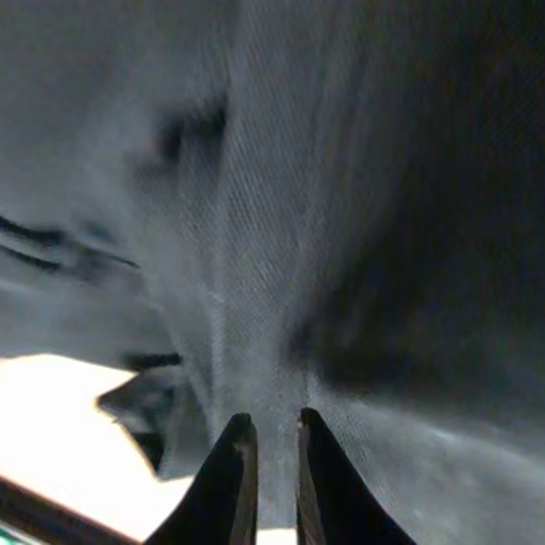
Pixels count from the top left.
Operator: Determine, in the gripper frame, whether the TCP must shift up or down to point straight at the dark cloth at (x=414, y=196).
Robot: Up.
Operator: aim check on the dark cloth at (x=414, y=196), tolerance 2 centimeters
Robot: No.
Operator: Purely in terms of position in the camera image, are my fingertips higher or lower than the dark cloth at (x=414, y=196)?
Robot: Lower.
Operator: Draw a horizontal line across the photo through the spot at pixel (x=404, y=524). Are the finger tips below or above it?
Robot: Above.
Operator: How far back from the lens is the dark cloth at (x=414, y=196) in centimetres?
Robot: 9.3 centimeters.
